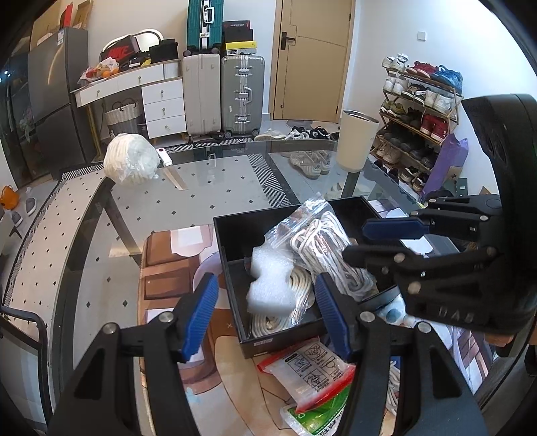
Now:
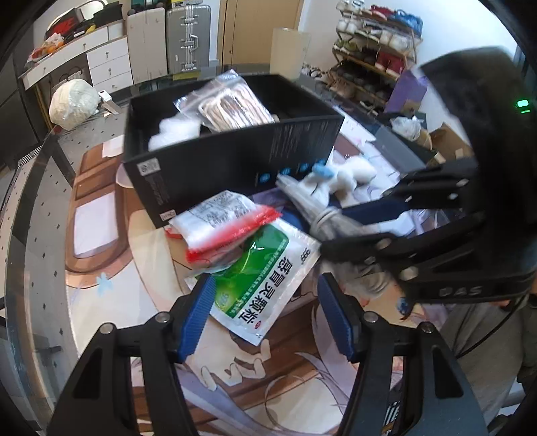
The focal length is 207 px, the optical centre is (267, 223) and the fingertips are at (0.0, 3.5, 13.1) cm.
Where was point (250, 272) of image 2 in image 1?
[334, 408]
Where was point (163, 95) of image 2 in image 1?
[252, 218]
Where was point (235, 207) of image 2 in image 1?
[334, 373]
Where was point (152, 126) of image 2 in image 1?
[240, 249]
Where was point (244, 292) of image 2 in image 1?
[328, 420]
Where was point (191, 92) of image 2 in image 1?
[282, 222]
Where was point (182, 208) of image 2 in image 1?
[275, 349]
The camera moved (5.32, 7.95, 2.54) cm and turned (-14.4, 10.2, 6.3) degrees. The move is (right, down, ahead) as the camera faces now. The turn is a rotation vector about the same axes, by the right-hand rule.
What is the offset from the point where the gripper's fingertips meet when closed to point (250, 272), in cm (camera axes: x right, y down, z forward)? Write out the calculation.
Same point in image 1: (334, 408)
Lens distortion: too large to triangulate
Estimated depth ≈ 12.4 cm
Right of the camera = (x - centre x) · depth / focal length = (250 - 267) · 12.4 / 207 = -1.0 cm
Down from the camera = (y - centre y) · depth / focal length = (272 - 223) · 12.4 / 207 = 2.9 cm
From the fingertips = (right, down, depth) - fingertips = (-1.0, 2.9, 12.4) - (0.0, 3.5, 13.1) = (-1.0, -0.6, -0.7) cm
If I closed now, would that point be between the fingertips? yes
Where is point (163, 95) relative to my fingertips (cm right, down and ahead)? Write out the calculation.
Same point in image 1: (252, 218)
Lens distortion: too large to triangulate
Estimated depth ≈ 16.1 cm
Right of the camera ≈ -10.5 cm
Down from the camera ≈ -13.0 cm
From the fingertips = (right, down, depth) - fingertips = (-10.5, -13.0, 16.1) - (0.0, 3.5, 13.1) = (-10.5, -16.5, 3.0) cm
If I closed now, would that point be between the fingertips? no
